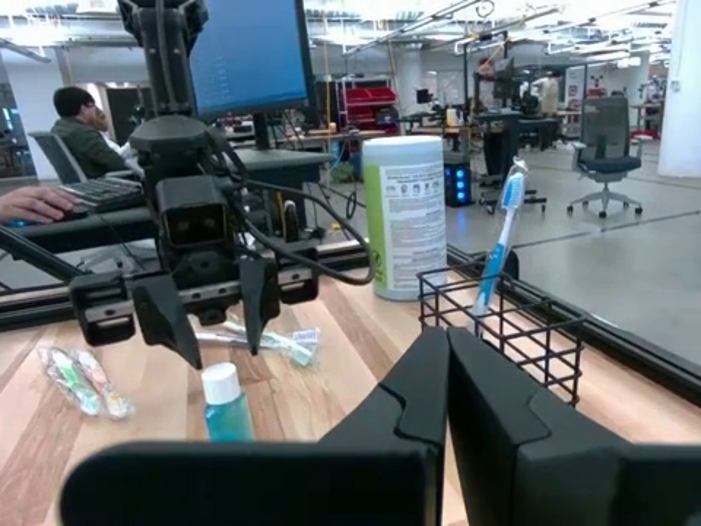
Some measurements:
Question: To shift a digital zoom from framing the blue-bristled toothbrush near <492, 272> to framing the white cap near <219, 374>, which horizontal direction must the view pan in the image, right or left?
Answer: left

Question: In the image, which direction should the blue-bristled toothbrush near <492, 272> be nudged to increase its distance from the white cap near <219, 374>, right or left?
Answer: right

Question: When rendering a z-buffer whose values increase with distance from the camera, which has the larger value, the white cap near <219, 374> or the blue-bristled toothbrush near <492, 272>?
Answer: the blue-bristled toothbrush

